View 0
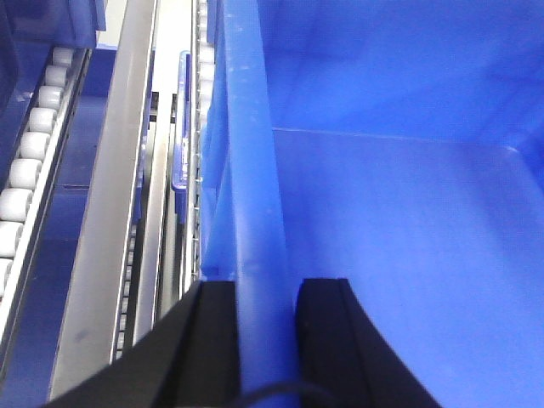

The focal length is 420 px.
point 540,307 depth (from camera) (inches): 12.6
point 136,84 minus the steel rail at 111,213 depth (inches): 4.1
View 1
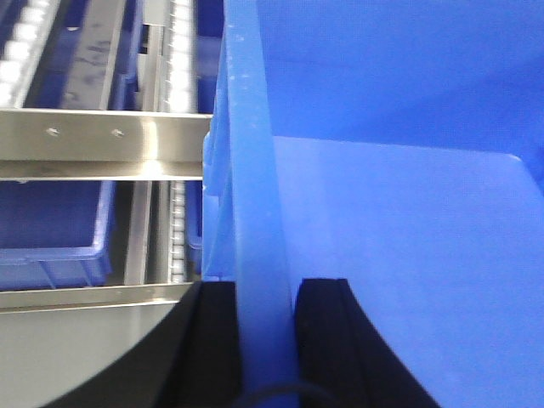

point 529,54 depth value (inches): 12.1
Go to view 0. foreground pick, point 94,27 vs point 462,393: point 462,393
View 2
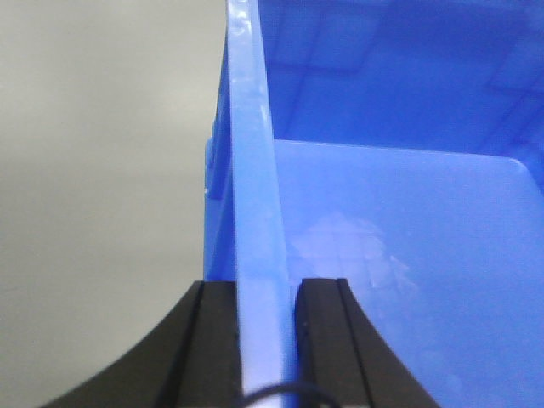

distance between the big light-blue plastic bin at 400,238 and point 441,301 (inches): 2.2
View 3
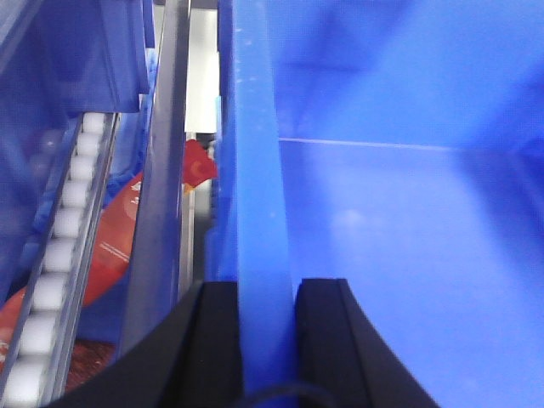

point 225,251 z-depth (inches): 9.4
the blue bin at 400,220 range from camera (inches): 12.7
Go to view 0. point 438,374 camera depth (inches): 10.8
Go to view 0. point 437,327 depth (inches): 11.6
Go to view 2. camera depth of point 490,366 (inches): 12.0
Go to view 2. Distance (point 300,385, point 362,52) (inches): 10.6
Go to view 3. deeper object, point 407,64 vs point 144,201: point 144,201
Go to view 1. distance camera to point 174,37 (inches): 19.9
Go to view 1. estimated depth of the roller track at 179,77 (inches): 18.0
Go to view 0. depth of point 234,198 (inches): 5.1
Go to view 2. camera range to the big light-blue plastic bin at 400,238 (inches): 13.5
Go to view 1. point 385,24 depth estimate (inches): 10.7
